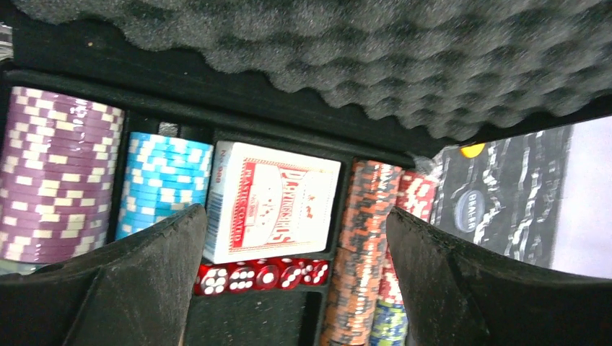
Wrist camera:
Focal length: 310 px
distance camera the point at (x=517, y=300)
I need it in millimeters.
53 millimeters
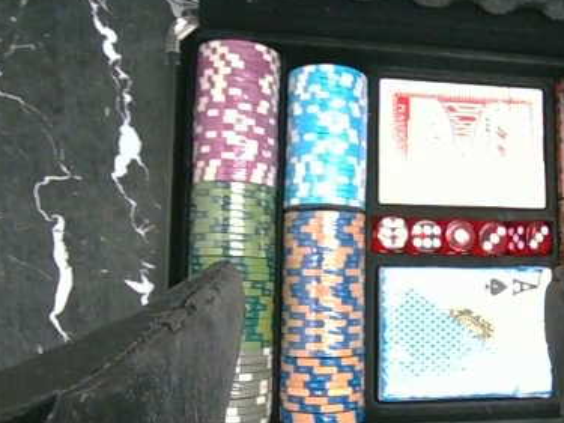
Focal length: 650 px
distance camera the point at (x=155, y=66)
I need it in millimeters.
357 millimeters
